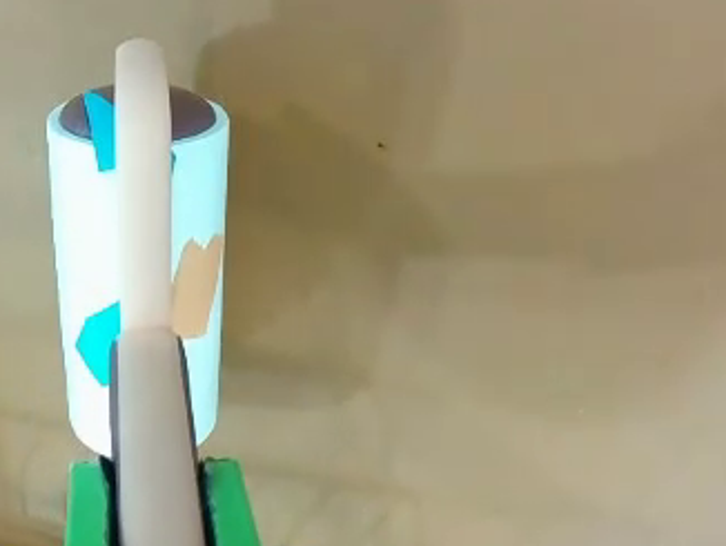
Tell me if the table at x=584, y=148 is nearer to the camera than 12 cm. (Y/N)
N
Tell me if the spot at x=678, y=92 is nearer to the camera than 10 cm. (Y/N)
N
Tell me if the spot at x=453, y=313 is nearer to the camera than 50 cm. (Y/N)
Y
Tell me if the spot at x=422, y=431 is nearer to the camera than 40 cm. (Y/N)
Y
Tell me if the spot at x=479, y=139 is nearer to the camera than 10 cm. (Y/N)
N
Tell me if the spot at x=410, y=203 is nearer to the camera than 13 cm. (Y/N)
N
